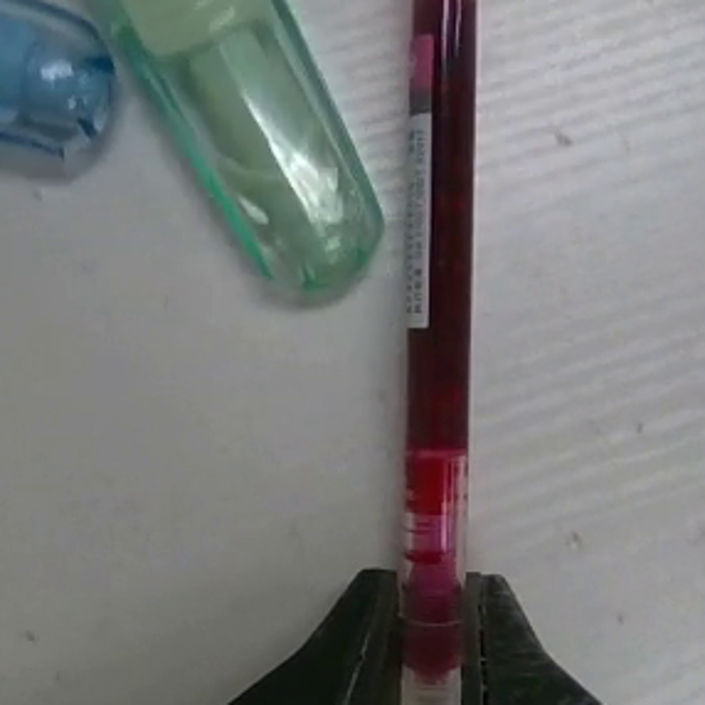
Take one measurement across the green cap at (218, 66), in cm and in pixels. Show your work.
True span: about 2.3 cm
Edges: (154, 103), (297, 21)
Apparent span = sqrt((297 - 154)^2 + (103 - 21)^2) = 165 px
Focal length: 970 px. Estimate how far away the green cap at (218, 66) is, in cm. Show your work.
Depth = focal length * true span / apparent span = 970 * 2.3 / 165 = 13.5 cm
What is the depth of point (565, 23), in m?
0.15
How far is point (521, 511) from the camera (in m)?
0.15
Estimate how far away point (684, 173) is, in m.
0.15
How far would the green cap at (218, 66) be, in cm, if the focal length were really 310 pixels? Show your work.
Depth = focal length * true span / apparent span = 310 * 2.3 / 165 = 4.3 cm
